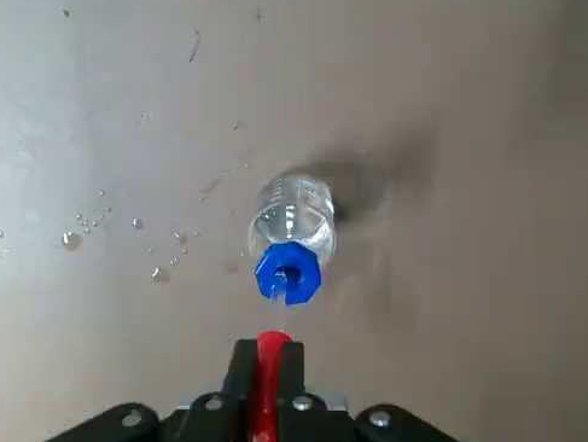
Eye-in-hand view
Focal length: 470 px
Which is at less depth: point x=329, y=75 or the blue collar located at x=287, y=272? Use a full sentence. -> Of the blue collar located at x=287, y=272 and point x=329, y=75, the one nearer the lens is the blue collar located at x=287, y=272.
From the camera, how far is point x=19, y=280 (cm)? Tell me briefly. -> Point x=19, y=280 has a depth from the camera of 38.3 cm.
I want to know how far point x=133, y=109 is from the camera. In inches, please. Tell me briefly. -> The z-distance from the camera to point x=133, y=109 is 12.7 in.
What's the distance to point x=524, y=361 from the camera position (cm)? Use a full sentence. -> The estimated depth of point x=524, y=361 from the camera is 41.0 cm.
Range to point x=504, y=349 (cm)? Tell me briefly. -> The distance from the camera to point x=504, y=349 is 40.4 cm.
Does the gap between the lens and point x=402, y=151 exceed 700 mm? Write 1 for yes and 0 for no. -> 0
